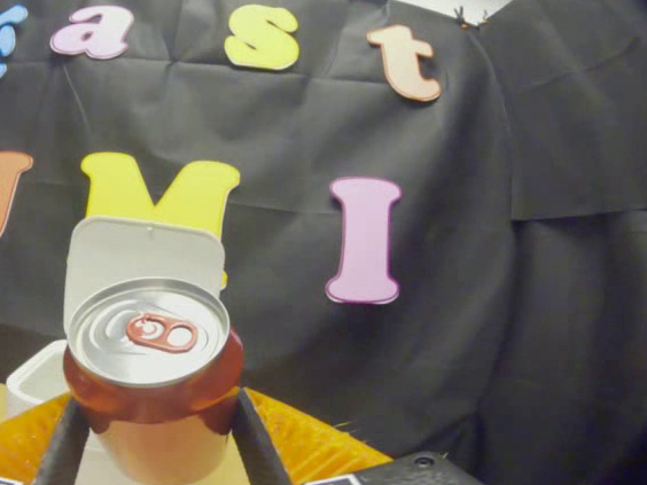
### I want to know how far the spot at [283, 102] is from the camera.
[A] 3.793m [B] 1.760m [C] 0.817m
C

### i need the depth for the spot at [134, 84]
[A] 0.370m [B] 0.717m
B

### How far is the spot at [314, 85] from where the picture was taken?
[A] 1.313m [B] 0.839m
B

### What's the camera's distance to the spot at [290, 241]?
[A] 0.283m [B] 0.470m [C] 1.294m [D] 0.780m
D

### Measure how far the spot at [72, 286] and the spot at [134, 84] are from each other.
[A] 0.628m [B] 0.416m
A

